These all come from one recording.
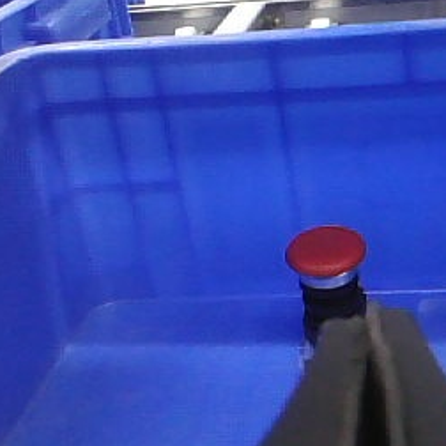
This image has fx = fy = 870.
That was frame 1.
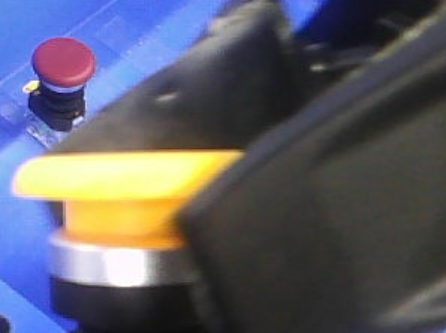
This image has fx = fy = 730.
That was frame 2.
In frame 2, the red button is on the left.
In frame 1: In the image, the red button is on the right.
